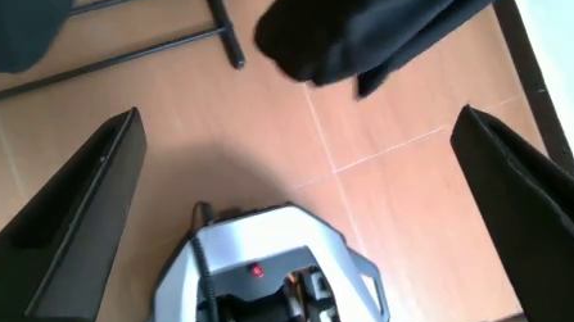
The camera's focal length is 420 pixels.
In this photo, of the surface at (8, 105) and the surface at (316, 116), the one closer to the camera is the surface at (8, 105).
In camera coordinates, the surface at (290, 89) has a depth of one hundred thirty centimetres.
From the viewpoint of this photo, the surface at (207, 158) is one hundred twenty-one centimetres away.
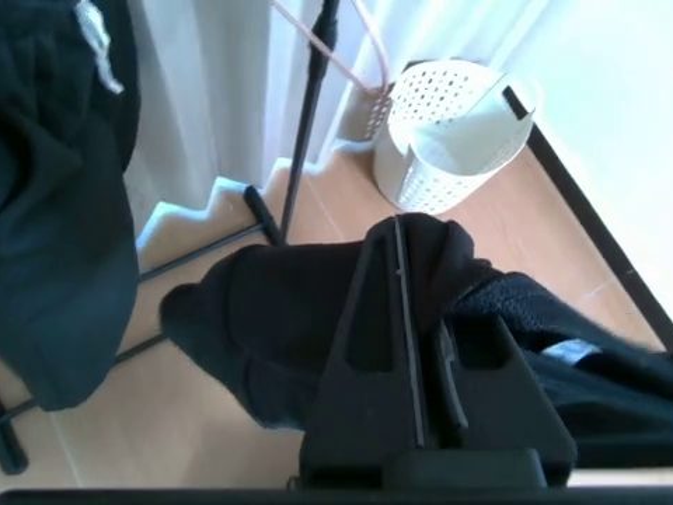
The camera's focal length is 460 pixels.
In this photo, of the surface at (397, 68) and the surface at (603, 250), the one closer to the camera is the surface at (397, 68).
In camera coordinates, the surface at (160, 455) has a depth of one hundred thirteen centimetres.
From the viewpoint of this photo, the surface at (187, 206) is one hundred thirty-one centimetres away.
